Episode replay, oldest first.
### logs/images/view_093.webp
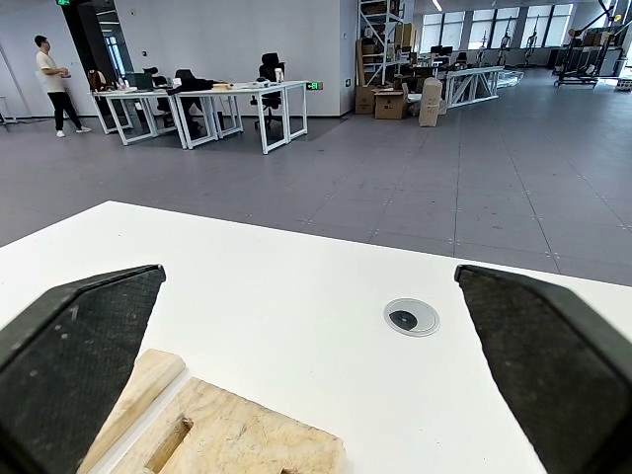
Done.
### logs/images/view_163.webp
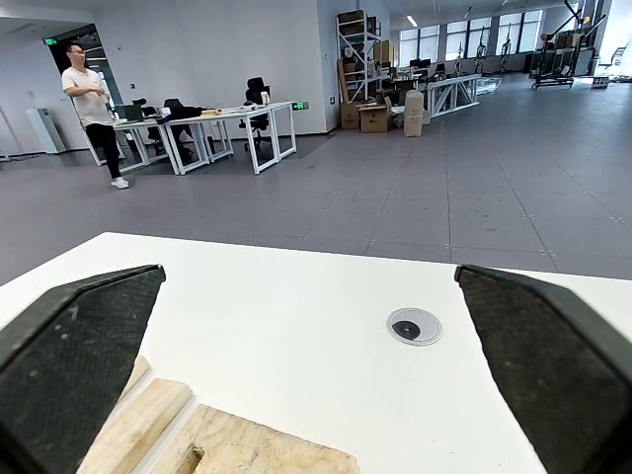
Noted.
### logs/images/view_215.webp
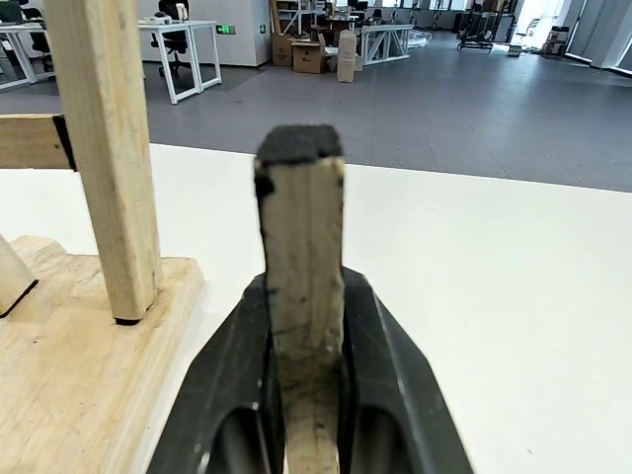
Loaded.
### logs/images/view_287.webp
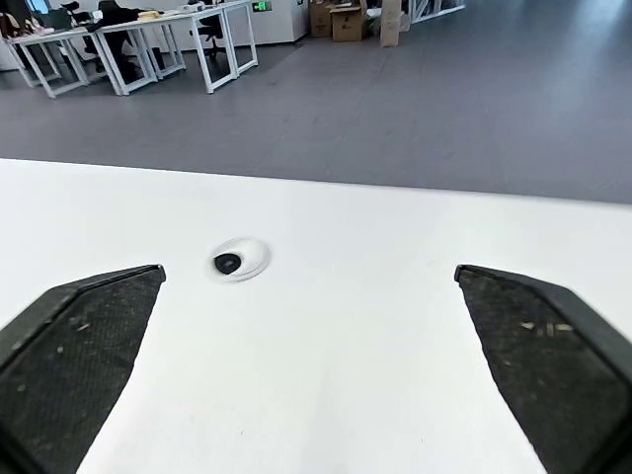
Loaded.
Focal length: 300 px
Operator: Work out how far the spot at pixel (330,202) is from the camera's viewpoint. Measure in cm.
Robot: approx. 40.4 cm
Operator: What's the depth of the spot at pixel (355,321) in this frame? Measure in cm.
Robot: approx. 27.5 cm
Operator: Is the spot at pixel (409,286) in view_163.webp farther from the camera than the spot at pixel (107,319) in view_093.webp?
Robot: yes
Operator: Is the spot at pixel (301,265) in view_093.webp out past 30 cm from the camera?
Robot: yes
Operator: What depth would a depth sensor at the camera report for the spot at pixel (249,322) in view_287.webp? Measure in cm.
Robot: approx. 28.4 cm
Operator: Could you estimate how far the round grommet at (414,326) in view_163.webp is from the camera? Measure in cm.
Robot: approx. 33.2 cm
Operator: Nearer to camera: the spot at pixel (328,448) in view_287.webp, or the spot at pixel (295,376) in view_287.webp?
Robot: the spot at pixel (328,448) in view_287.webp
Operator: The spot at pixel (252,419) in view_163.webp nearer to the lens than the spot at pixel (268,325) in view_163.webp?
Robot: yes
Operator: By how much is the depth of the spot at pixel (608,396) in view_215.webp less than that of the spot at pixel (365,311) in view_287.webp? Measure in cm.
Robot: 9.9 cm
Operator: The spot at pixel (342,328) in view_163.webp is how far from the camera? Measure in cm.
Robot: approx. 34.0 cm
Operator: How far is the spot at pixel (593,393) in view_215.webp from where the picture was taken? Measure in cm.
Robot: approx. 18.4 cm
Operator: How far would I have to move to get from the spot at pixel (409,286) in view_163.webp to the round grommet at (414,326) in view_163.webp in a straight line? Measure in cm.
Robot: approx. 6.7 cm
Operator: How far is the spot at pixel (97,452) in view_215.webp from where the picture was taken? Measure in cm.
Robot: approx. 13.6 cm
